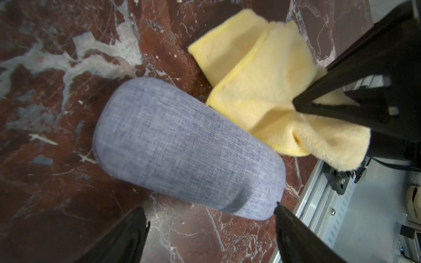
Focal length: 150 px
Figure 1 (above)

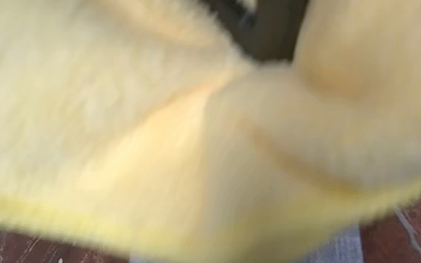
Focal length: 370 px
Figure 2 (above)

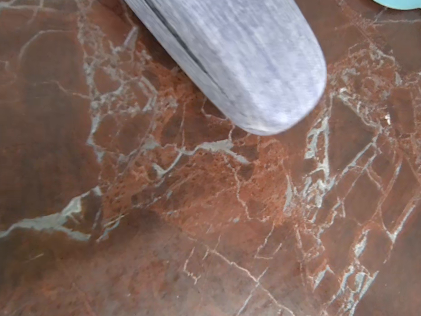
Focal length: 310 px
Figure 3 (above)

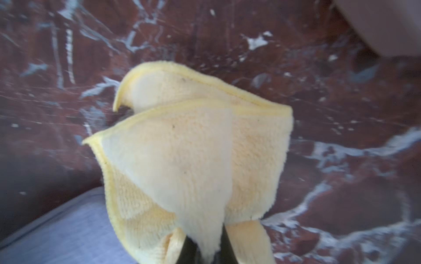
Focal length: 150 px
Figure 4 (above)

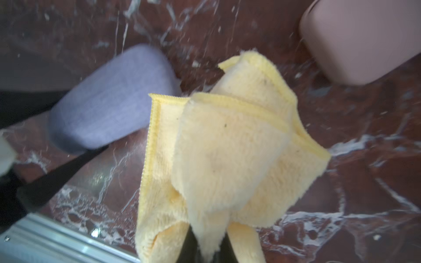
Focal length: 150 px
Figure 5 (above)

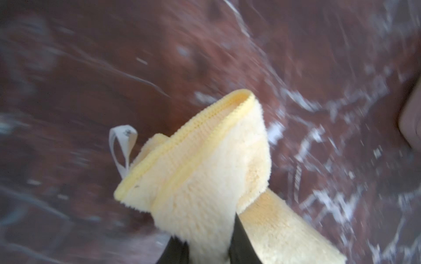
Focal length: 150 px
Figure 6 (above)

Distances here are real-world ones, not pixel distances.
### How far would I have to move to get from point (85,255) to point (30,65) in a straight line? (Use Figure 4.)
14.8 cm.

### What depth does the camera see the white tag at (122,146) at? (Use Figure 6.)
9.4 cm.

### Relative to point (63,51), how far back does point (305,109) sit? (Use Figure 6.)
5.7 cm.

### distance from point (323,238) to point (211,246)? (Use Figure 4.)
14.0 cm.

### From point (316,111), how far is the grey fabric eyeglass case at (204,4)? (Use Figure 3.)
9.4 cm.

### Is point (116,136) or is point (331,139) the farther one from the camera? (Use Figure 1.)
Point (331,139).

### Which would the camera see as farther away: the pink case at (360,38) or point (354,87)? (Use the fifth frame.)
Point (354,87).

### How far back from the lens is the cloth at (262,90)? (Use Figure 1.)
11.9 cm.

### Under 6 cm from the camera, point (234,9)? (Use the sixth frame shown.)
No.

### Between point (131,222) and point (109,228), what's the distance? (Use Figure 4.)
4.0 cm.

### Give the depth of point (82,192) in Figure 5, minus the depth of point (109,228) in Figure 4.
10.8 cm.

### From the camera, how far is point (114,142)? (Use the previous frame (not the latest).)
19.4 cm.

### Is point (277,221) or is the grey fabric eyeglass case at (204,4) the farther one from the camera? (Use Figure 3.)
Point (277,221).

